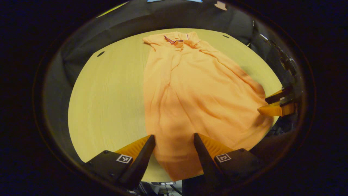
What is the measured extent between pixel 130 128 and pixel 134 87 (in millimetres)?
106

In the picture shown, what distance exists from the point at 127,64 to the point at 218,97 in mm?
285

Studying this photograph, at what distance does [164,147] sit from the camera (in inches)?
5.22

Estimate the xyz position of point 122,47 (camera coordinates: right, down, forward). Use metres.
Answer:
(-0.253, -0.295, 0.303)

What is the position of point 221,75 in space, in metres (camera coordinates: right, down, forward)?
(0.131, -0.076, 0.201)

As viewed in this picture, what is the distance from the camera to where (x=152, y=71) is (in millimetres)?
206

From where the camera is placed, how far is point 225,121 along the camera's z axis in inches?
5.90

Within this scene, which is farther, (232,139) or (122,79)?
(122,79)

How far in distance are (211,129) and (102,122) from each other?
24.6 centimetres

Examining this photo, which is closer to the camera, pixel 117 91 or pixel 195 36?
pixel 117 91

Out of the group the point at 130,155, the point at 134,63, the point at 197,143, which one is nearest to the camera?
the point at 130,155

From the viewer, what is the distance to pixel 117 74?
21.7 centimetres

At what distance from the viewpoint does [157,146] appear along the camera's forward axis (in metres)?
0.133

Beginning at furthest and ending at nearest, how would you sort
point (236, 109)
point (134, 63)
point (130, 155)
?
1. point (134, 63)
2. point (236, 109)
3. point (130, 155)

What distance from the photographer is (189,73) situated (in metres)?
0.202

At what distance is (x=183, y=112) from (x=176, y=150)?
8.2cm

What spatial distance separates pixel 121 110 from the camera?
0.167 meters

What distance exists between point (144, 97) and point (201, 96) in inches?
4.65

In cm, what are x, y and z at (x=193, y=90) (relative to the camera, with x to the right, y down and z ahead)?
(4.2, -2.2, 18.0)

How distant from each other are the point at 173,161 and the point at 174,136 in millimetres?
57

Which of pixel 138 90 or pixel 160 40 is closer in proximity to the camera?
pixel 138 90

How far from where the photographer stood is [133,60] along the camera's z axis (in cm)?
24.0

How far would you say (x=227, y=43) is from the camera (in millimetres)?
317
